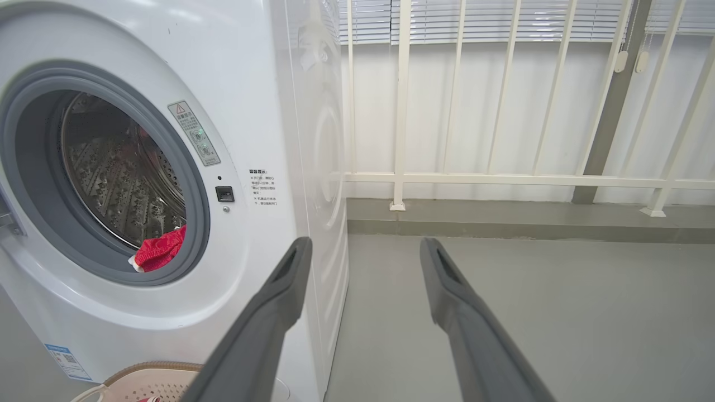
* **viewer distance to the clothes at (160,251) (cm):** 48
* **viewer distance to the white railing at (502,178) (cm):** 130
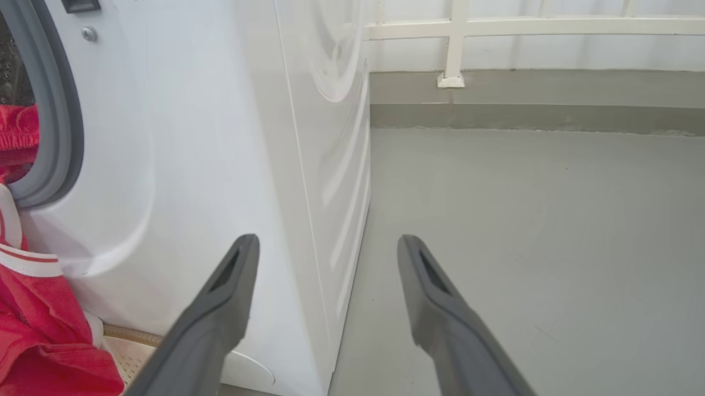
* **viewer distance to the white railing at (539,23) (cm):** 103
* **viewer distance to the surface at (8,277) (cm):** 31
